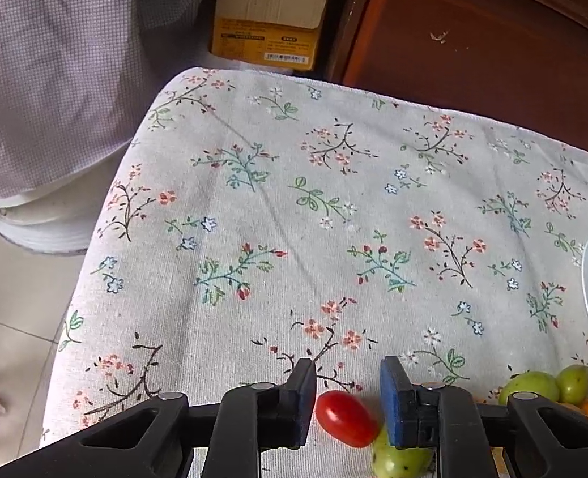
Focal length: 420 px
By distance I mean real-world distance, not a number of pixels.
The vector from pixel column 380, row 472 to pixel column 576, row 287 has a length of 0.215m.
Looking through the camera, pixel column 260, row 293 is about 0.219m away.
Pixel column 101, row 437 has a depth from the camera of 0.076m.
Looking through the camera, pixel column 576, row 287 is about 0.263m away.
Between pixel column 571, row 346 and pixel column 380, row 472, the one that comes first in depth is pixel column 380, row 472.
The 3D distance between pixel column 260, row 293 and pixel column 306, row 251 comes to 0.039m.
